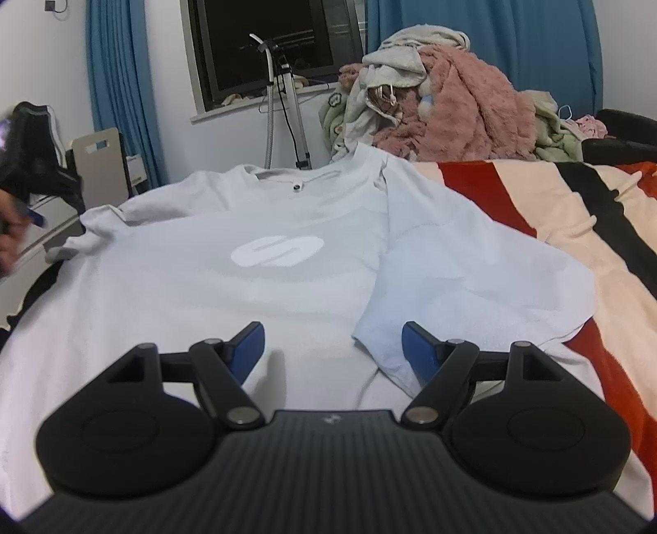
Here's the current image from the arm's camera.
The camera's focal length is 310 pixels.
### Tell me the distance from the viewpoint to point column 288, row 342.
18.6 centimetres

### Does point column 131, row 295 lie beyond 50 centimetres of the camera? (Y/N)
N

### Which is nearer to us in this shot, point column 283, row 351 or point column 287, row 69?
point column 283, row 351

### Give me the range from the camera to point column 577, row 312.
15.8 centimetres

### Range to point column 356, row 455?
4.6 centimetres

